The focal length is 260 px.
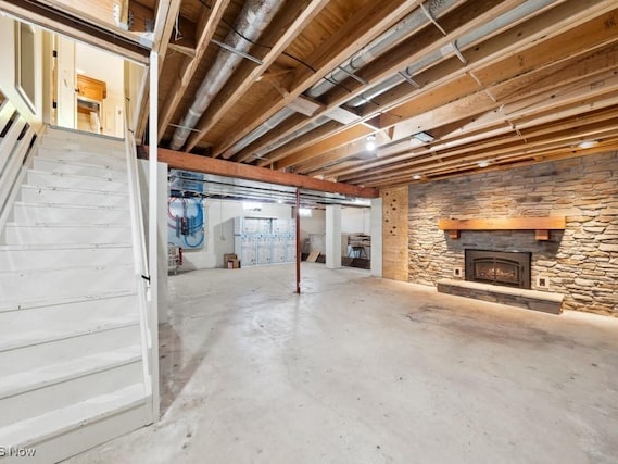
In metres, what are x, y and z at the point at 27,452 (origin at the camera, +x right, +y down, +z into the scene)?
(-1.28, 1.01, 1.26)

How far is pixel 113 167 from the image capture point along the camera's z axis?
2.94 meters

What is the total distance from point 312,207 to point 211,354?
314 inches

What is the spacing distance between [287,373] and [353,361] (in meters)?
0.61

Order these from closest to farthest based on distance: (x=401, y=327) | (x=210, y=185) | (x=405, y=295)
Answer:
(x=401, y=327) < (x=405, y=295) < (x=210, y=185)

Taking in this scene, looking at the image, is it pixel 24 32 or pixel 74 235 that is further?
pixel 24 32

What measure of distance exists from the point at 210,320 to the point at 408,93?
137 inches

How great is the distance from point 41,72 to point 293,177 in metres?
3.54

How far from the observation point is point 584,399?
1725mm

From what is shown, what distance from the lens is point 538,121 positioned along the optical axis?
250cm

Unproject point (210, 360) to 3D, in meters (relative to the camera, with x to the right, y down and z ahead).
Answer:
(-0.90, 1.18, 2.44)

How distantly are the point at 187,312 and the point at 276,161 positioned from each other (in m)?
2.81

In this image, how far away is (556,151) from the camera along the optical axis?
3511 millimetres

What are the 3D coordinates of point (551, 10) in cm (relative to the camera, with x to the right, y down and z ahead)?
(138, -126, 140)

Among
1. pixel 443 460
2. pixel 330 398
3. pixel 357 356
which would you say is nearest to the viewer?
pixel 443 460

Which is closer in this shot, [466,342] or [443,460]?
[443,460]

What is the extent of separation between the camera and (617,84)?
1841 millimetres

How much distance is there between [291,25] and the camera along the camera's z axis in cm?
148

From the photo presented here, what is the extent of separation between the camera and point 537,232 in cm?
393

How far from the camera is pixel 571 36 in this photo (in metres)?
1.59

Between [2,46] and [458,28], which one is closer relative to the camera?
[458,28]

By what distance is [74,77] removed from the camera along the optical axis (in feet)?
15.7

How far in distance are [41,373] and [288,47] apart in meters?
2.46
